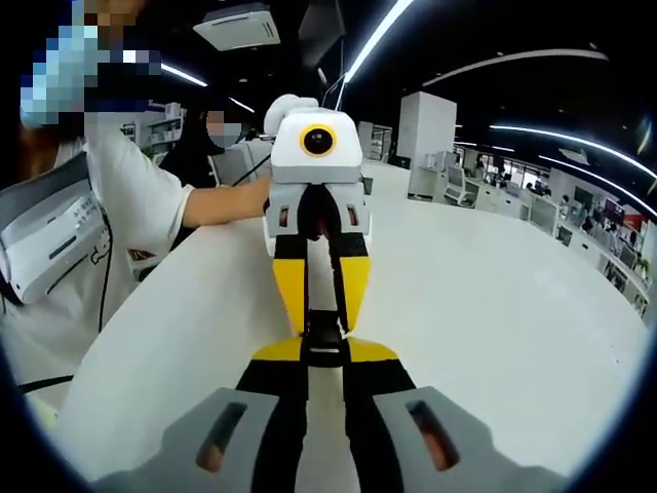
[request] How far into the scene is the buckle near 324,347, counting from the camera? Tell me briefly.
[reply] Estimated at 122 mm.
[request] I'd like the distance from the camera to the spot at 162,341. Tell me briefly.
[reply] Around 129 mm.
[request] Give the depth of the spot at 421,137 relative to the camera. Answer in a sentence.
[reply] I'd say 4061 mm.
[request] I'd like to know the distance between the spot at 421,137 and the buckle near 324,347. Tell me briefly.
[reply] Estimated: 5104 mm.
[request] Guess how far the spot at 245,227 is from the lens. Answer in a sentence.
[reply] It's 364 mm away.
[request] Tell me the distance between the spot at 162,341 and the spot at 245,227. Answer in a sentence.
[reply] It comes to 260 mm.
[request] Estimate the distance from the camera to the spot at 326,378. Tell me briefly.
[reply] 130 mm.
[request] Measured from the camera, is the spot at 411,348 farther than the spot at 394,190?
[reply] No
